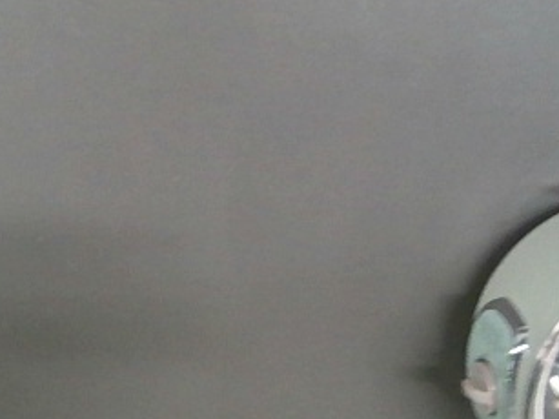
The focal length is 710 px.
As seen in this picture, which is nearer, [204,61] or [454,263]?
[204,61]

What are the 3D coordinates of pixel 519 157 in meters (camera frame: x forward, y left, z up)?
(0.575, -0.191, 0.041)

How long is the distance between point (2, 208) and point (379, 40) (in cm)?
32.7

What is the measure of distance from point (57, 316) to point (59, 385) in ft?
0.211

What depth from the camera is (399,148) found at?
0.567 m

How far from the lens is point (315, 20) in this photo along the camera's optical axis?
0.540 meters

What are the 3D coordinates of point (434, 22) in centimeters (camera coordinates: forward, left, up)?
(54.6, -11.7, 14.2)

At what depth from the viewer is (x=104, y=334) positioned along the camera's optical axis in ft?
1.930

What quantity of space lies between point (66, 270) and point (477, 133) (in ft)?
1.149

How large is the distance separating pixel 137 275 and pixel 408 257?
0.224 m

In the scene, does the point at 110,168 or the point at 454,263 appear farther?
the point at 454,263

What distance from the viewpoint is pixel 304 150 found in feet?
1.846

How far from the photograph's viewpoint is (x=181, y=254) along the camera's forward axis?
1.890 feet

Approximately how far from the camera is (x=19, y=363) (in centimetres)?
59.0

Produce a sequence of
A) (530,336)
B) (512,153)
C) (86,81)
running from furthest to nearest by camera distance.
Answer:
(512,153) > (86,81) > (530,336)

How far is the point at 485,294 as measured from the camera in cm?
57.7

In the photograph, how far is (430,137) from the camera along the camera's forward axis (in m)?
0.567

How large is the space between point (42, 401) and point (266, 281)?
0.733 ft

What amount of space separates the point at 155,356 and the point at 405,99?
29.5cm

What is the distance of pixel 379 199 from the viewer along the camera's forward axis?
0.576m

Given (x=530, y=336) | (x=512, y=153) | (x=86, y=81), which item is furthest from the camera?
(x=512, y=153)

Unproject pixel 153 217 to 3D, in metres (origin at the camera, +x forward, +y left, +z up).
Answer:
(0.567, 0.102, -0.007)

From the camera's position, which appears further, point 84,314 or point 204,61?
point 84,314
